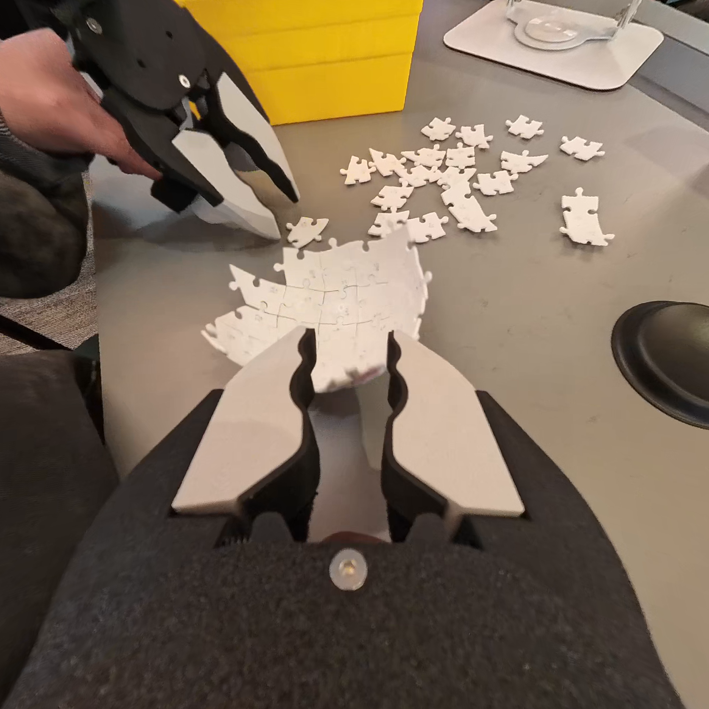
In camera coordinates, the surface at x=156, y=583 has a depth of 5.0 cm.
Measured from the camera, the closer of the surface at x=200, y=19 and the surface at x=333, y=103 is the surface at x=200, y=19.
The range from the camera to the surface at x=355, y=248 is 20.1 cm.
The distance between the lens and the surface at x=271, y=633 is 4.2 cm.
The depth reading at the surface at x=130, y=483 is 6.5 cm.
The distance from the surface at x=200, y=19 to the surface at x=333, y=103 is 12.8 cm.
